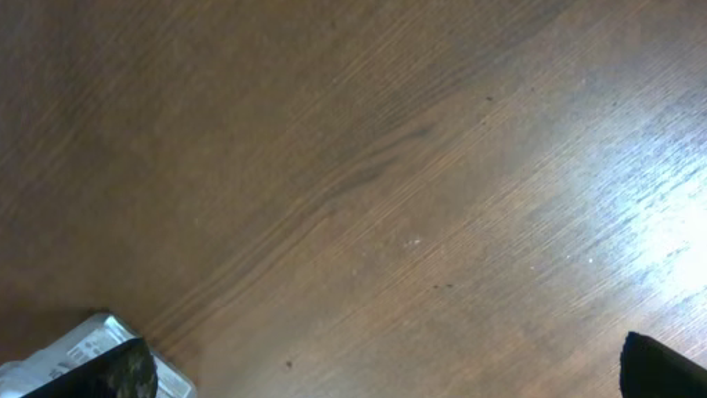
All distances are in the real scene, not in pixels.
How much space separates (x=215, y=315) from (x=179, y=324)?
33 mm

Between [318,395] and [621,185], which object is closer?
[621,185]

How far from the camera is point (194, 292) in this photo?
1.229 feet

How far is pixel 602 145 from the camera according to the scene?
0.318 m

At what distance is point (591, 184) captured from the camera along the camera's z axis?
0.326 metres

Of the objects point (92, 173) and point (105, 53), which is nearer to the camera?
point (105, 53)

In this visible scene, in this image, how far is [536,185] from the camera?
0.330 meters

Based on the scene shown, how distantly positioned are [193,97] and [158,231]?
11.1 cm

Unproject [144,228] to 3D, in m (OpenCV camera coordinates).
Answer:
(-0.166, 0.024, 0.364)

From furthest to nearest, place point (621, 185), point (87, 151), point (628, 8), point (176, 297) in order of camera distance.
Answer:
point (176, 297) > point (87, 151) > point (621, 185) > point (628, 8)

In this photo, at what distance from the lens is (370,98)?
0.324 metres

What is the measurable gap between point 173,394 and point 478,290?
263mm

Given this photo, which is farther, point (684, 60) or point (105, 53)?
point (105, 53)

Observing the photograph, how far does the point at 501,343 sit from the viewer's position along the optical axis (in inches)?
14.31

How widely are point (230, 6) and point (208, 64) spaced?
0.143 feet

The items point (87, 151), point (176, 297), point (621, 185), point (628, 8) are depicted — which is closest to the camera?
point (628, 8)

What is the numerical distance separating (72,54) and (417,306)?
0.323 meters

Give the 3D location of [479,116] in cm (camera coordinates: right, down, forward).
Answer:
(9.1, -5.9, 32.1)

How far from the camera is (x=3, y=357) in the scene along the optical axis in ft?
1.332

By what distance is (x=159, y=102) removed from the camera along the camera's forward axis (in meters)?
0.338

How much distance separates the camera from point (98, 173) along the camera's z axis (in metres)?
0.356

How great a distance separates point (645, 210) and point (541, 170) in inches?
3.37

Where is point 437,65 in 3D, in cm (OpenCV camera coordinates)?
(6.0, -9.4, 31.5)
